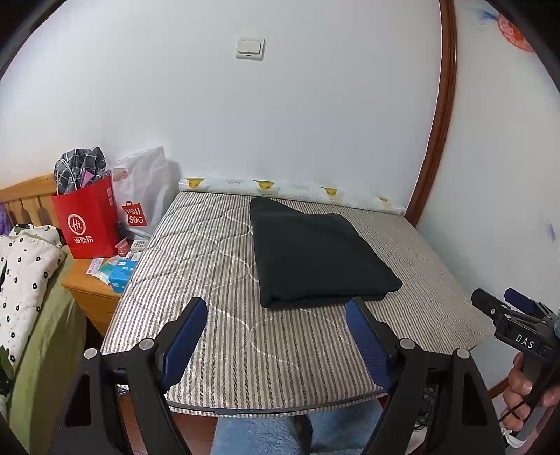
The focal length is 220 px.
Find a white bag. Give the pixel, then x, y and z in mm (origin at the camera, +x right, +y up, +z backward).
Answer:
(143, 189), at (-424, 168, -573)

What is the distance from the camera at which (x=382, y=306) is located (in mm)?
385

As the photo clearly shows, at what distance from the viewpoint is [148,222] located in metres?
0.628

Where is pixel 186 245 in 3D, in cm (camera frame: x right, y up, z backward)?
(-20.7, -0.7, -46.0)

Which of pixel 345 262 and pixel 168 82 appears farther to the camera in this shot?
pixel 168 82

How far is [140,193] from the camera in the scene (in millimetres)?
568

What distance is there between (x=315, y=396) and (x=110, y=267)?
2.211ft

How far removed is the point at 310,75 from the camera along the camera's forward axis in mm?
538

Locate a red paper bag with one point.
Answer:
(87, 224)

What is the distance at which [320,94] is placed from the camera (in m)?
0.579

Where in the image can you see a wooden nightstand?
(94,290)

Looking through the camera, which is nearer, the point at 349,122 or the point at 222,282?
the point at 222,282

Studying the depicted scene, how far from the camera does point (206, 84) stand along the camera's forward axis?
0.525m

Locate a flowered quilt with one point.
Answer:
(25, 265)

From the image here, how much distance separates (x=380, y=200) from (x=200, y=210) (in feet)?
2.187

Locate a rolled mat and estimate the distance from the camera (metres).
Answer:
(290, 187), 0.725 metres

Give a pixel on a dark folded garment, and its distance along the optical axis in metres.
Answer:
[315,255], 0.379 metres

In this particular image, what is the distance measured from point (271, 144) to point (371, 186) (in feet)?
1.403

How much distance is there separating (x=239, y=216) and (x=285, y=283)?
12.86 inches

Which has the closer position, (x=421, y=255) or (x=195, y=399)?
(x=195, y=399)

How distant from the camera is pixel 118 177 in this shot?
1.686 feet

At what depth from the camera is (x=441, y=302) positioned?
404 mm

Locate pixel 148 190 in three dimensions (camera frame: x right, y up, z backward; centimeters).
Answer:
(-41.4, 16.6, -58.8)
